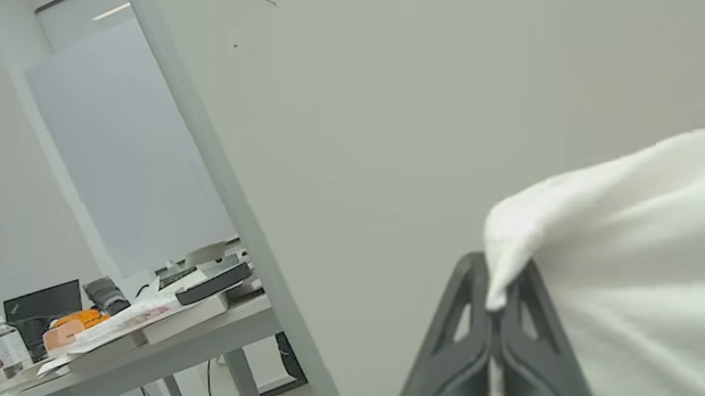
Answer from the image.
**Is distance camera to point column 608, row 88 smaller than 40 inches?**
yes

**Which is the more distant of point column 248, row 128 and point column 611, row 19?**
point column 248, row 128

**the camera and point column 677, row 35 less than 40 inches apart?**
yes

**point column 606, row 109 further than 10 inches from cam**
yes

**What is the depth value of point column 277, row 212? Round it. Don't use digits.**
twenty-four inches

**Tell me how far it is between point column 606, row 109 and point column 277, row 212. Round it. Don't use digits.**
fourteen inches

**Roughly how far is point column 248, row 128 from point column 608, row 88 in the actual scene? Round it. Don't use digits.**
fourteen inches

